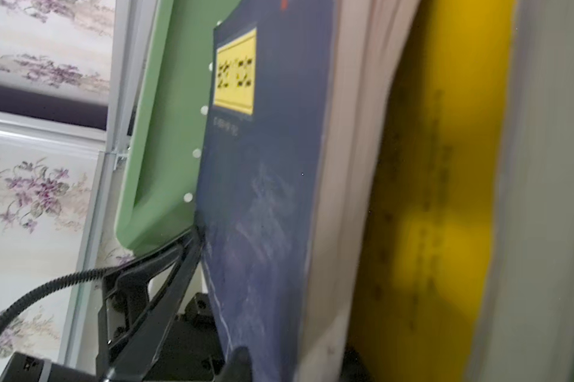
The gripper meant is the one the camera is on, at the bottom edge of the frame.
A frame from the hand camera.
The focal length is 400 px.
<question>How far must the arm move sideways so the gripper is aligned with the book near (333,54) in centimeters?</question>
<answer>Right by 0.9 centimeters.</answer>
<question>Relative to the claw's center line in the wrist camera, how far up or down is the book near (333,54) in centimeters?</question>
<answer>Up by 6.6 centimeters.</answer>
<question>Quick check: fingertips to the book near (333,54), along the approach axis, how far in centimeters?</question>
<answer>1.5 centimeters.</answer>
